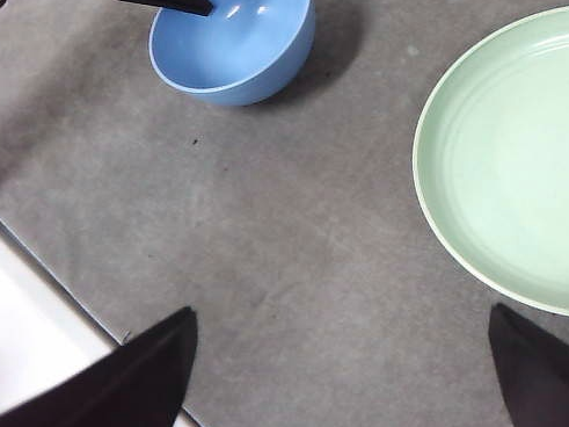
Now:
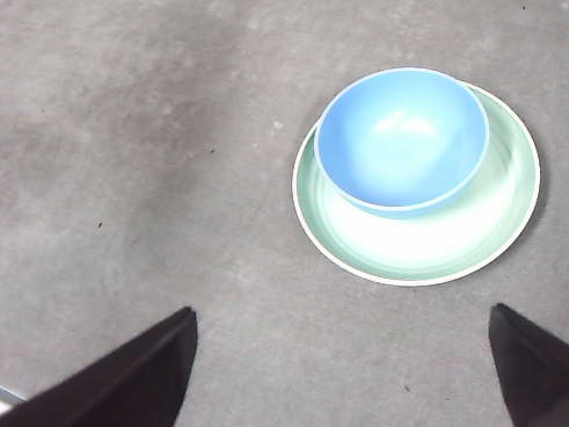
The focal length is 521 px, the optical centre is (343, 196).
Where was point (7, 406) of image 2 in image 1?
[77, 320]
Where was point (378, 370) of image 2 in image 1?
[480, 405]
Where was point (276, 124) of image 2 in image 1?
[410, 50]
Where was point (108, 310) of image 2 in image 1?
[186, 241]
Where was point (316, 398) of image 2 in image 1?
[394, 415]
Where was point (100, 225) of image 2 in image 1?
[195, 142]
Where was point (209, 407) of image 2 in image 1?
[270, 385]
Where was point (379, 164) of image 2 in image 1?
[538, 125]
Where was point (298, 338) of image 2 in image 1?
[386, 332]
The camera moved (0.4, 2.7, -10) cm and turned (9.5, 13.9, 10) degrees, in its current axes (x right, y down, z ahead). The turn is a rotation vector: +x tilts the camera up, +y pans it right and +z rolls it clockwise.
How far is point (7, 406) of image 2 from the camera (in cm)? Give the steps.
Same point in image 1: (77, 320)
Lens distortion: small
With the camera's turn undone = (77, 320) rotated by (-9.5, -13.9, -10) degrees = (-94, 518)
Parallax in y = 518 - 406 = 112 px
Pixels from centre = 518 - 196 = 322 px
Depth = (focal length * move down - pixels from centre * move ahead) / parallax = (521 * 2.7 - 322 * (-10)) / 112 = (1406.7 - (-3220)) / 112 = 4626.7 / 112 = 41.3 cm
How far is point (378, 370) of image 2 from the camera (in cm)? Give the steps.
Same point in image 1: (480, 405)
Lens distortion: small
With the camera's turn undone = (480, 405) rotated by (-9.5, -13.9, -10) degrees = (399, 483)
Parallax in y = 483 - 370 = 113 px
Pixels from centre = 483 - 196 = 287 px
Depth = (focal length * move down - pixels from centre * move ahead) / parallax = (521 * 2.7 - 287 * (-10)) / 113 = (1406.7 - (-2870)) / 113 = 4276.7 / 113 = 37.8 cm
